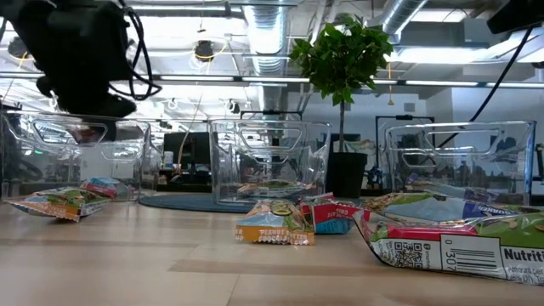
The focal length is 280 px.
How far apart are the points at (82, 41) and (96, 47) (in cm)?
1.7
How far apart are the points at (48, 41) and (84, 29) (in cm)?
7.5
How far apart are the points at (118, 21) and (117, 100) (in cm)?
10.3
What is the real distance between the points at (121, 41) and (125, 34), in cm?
1.3
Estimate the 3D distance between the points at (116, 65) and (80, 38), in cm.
11.1
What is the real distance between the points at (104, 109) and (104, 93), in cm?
6.9
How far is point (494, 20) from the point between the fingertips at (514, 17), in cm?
1.6
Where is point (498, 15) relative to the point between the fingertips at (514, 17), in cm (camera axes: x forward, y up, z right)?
1.5, 0.8, 0.2
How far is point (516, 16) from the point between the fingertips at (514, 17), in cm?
2.0
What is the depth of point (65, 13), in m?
0.321
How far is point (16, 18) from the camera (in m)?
0.326
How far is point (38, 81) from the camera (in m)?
0.438
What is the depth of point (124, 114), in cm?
39.5
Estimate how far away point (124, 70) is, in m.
0.441
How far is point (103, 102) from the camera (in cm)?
38.6
